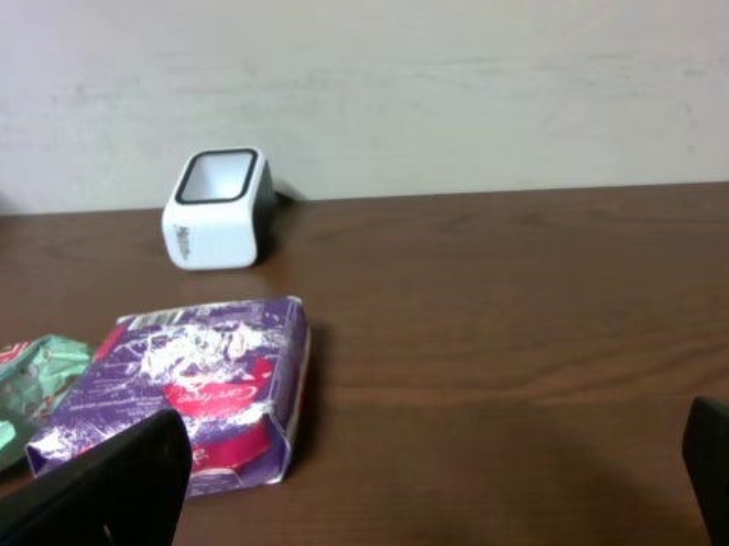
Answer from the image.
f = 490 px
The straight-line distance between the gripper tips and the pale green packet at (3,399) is 12.5 inches.
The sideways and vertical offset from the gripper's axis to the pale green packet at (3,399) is 9.9 inches left and 4.6 inches down.
